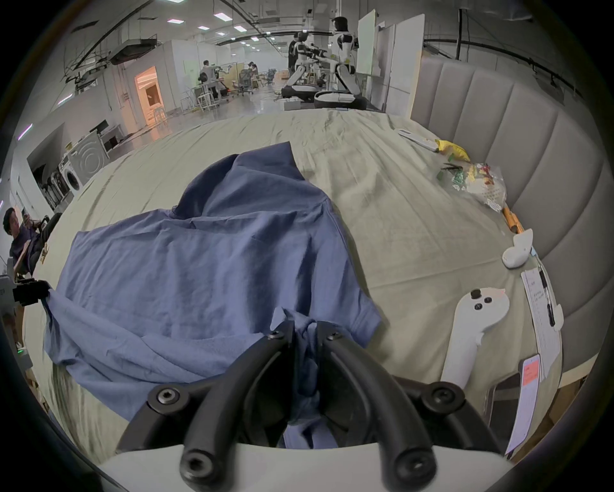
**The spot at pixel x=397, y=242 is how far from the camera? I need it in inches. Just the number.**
8.3

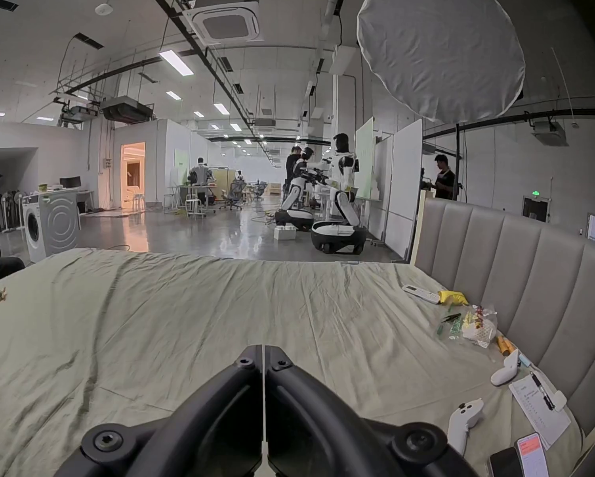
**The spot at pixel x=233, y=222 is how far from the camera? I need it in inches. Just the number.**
186.8

